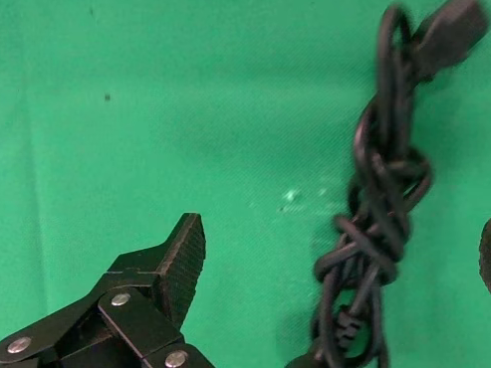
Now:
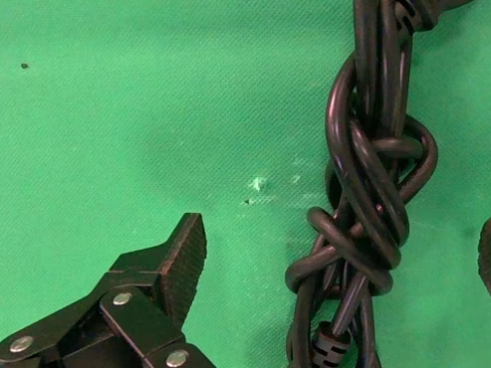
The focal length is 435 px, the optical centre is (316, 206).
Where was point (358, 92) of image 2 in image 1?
[376, 126]
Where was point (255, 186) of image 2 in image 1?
[289, 197]
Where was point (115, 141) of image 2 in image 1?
[176, 159]
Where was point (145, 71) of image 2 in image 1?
[206, 104]
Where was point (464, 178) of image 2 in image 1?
[456, 195]
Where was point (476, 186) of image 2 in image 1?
[465, 201]
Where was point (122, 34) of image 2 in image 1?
[189, 75]
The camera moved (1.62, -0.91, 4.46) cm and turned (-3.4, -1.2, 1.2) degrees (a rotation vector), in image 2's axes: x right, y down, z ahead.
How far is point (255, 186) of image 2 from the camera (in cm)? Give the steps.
In image 1: (289, 197)
Lens distortion: small
Without the rotation = (289, 197) rotated by (3.4, 1.2, -1.2) degrees = (298, 172)
Parallax in x = 298 - 255 = 43 px
Pixels from centre = 298 - 316 = -18 px
Depth = (focal length · move right - pixels from centre · move ahead) / parallax = (435 · 1.62 - (-18) · 4.46) / 43 = (704.7 - (-80.28)) / 43 = 784.98 / 43 = 18.3 cm
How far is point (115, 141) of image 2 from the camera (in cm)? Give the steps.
In image 1: (176, 159)
Lens distortion: small
Without the rotation = (176, 159) rotated by (3.4, 1.2, -1.2) degrees = (184, 136)
Parallax in x = 184 - 115 = 69 px
Pixels from centre = 184 - 316 = -132 px
Depth = (focal length · move right - pixels from centre · move ahead) / parallax = (435 · 1.62 - (-132) · 4.46) / 69 = (704.7 - (-588.72)) / 69 = 1293.42 / 69 = 18.7 cm
